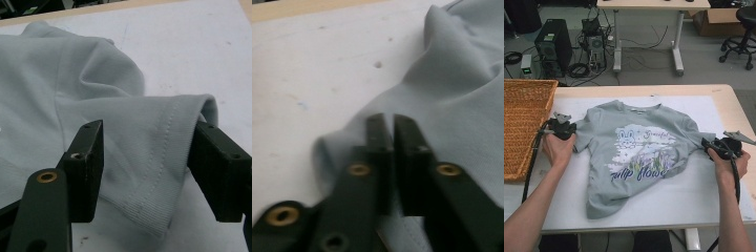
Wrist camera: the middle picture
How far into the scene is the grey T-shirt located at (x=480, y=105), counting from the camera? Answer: 106 millimetres
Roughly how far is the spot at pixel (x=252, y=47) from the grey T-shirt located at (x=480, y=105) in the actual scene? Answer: 165 millimetres
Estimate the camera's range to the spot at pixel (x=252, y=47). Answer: 170 millimetres
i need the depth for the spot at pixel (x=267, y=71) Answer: 152 millimetres
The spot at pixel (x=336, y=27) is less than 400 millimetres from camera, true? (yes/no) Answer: yes
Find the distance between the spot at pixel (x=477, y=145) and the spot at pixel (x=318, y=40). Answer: 141 millimetres
